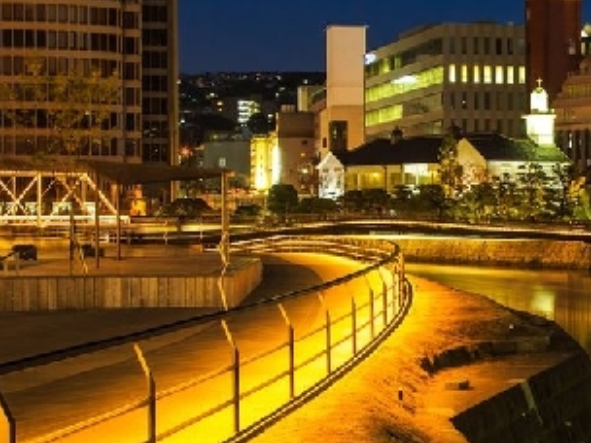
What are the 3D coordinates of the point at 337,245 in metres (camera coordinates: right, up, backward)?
(1.96, -1.13, -60.76)

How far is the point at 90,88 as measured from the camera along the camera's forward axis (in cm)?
6708

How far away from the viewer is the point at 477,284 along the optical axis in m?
61.9

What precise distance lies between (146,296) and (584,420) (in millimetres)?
13560

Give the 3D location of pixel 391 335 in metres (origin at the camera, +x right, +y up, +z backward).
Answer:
(1.76, -2.09, -23.84)

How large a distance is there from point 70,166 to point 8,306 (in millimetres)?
8078

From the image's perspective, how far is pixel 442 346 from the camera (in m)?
21.7

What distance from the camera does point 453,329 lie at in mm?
24792

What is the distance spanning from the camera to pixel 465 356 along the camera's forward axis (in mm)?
21628

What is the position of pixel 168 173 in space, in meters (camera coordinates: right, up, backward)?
(-3.58, 1.35, -38.07)

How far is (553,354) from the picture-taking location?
855 inches

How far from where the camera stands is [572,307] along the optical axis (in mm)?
51829

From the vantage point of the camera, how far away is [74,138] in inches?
2634

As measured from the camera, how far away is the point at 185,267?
36808mm

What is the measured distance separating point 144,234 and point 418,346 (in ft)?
194
